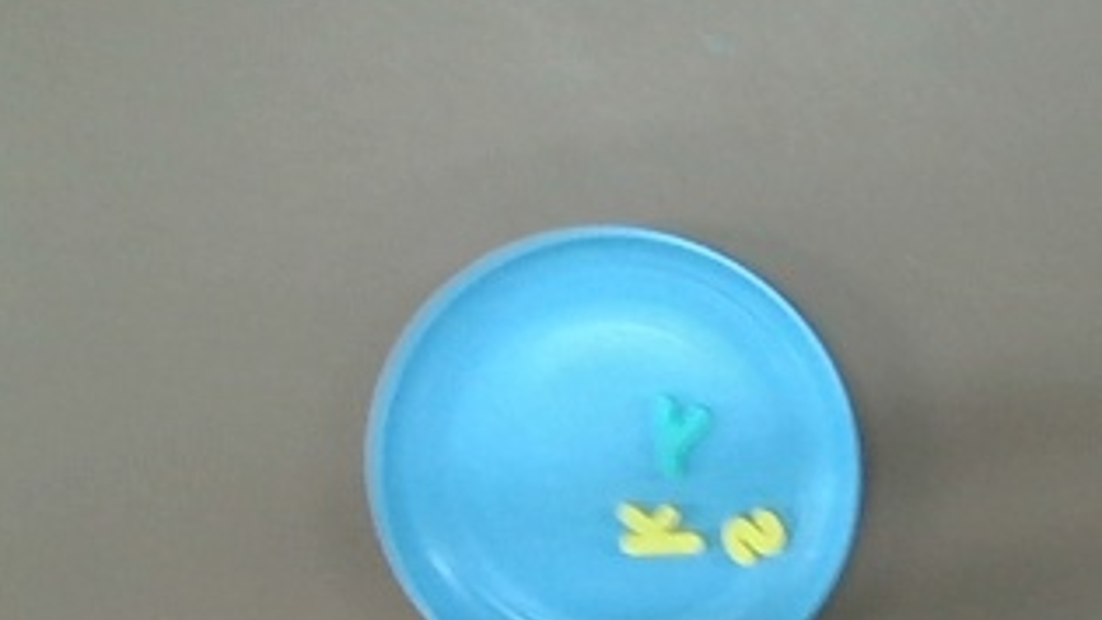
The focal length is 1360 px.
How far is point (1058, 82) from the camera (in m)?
0.53
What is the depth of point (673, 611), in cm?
56.8
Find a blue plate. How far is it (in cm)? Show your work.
Pixel: (610, 436)
Edge pixels: (369, 469), (858, 469)
Apparent size = 858 - 369 = 489 px
True size: about 19.7 cm
Distance from the camera = focal length * true size / apparent size = 1360 * 19.7 / 489 = 54.8 cm
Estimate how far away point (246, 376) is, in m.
0.58
